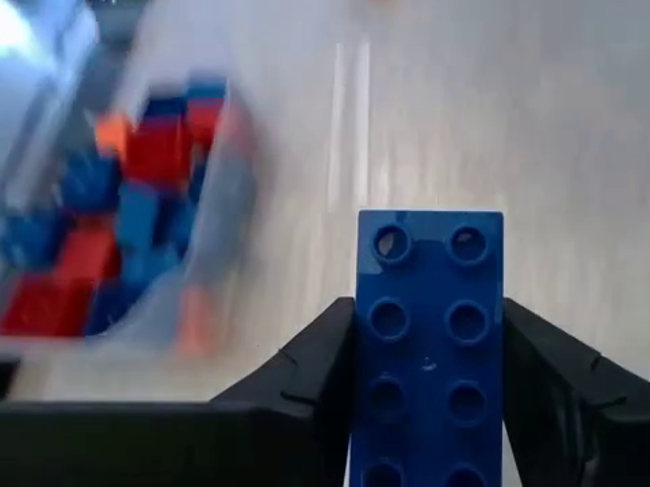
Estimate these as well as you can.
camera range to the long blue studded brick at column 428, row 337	4 inches
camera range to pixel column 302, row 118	12 inches
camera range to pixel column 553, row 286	8 inches
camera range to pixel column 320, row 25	13 inches
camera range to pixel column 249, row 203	11 inches
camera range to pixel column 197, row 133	11 inches
